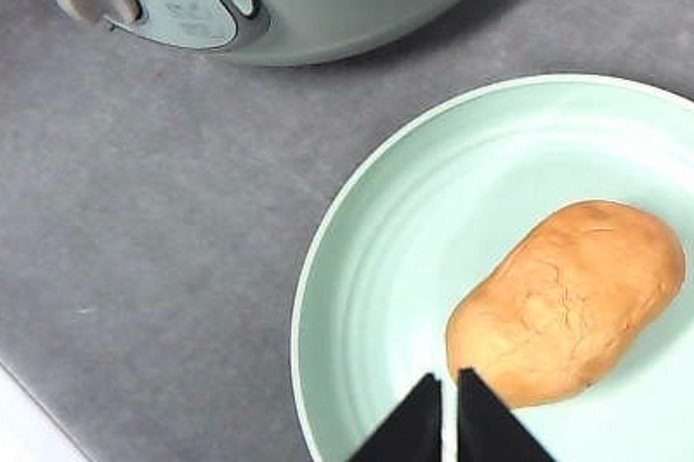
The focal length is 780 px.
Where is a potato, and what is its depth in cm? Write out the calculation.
Location: (568, 299)
Endpoints: (511, 252), (618, 357)
Apparent size = √((618 - 511)² + (357 - 252)²) = 150 px
Actual size ≈ 4.9 cm
Distance from the camera = focal length × actual size / apparent size = 780 × 4.9 / 150 = 25.5 cm
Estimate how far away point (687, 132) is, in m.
0.304
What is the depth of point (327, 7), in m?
0.306
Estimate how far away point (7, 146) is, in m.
0.395
